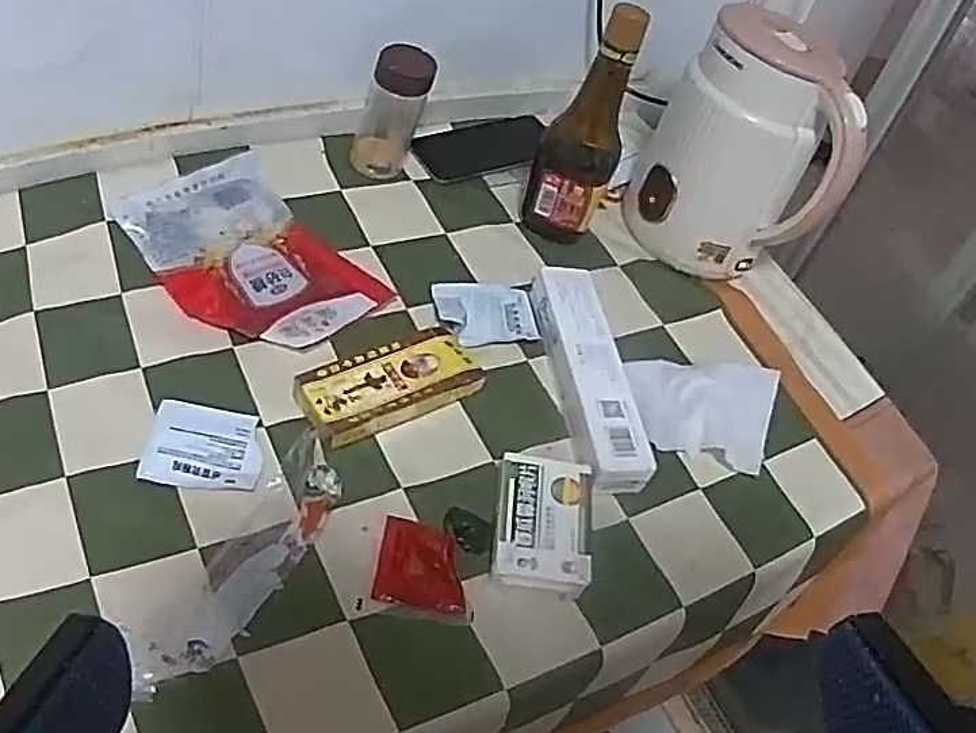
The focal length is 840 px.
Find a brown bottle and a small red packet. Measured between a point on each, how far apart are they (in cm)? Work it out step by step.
Brown bottle: at (584, 153), depth ≈ 70.9 cm
Small red packet: at (421, 567), depth ≈ 52.9 cm
Offset across the image ≈ 34.3 cm
Depth offset = 70.9 - 52.9 = 18.0 cm
Distance = √(offset across the image² + depth offset²) = √(34.3² + 18.0²) = 38.7 cm
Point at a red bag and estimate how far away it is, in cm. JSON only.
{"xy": [279, 286], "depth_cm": 65.1}
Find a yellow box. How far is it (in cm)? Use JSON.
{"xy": [390, 384], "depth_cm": 60.9}
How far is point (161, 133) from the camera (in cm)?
69.0
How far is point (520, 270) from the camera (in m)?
0.733
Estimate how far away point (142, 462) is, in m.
0.531
